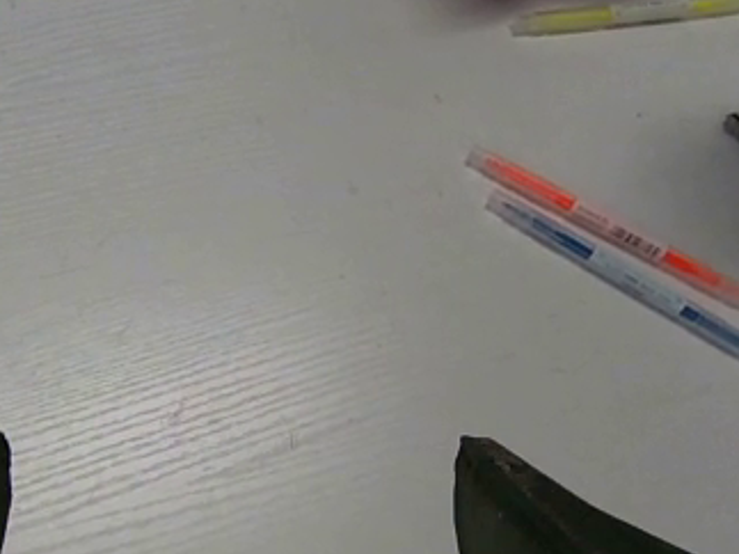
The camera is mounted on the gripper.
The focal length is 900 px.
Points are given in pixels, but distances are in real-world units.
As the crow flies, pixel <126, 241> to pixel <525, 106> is 8 in.
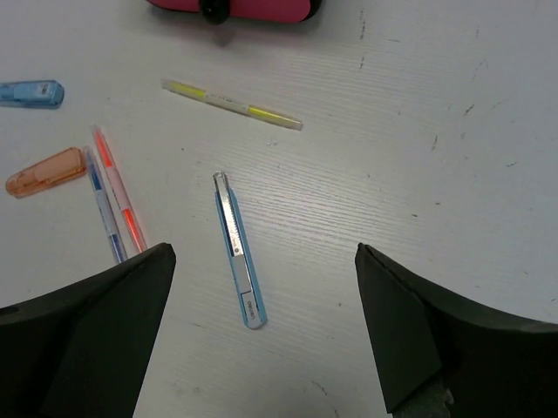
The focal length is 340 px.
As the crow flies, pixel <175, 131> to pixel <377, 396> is 12 in.
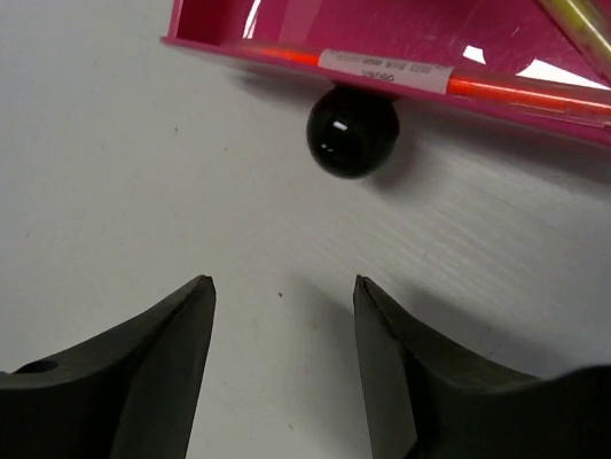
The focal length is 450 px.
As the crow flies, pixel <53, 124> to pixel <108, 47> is 3 in.
